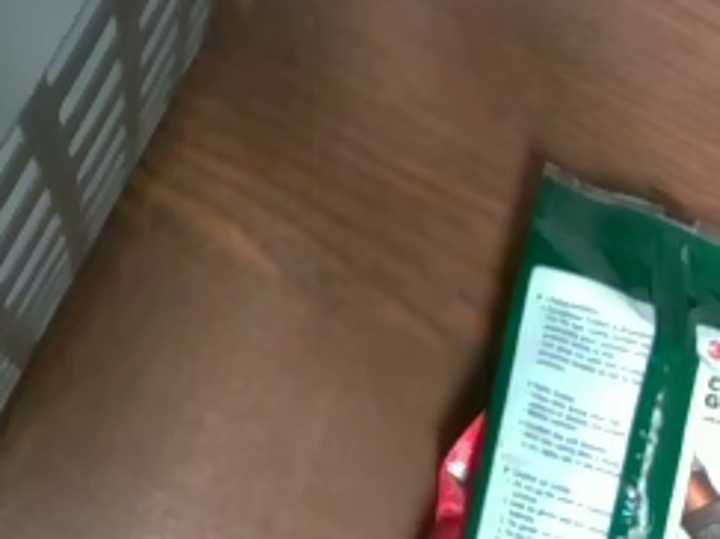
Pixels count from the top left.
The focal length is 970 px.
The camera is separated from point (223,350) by 386 millimeters.
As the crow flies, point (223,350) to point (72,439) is 67 millimeters.
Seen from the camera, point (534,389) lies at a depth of 358 millimeters.
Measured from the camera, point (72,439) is 370 millimeters away.
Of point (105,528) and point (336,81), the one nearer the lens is point (105,528).
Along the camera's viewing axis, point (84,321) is 381 millimeters out.
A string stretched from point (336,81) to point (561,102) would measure 102 millimeters.
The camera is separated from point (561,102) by 434 millimeters.
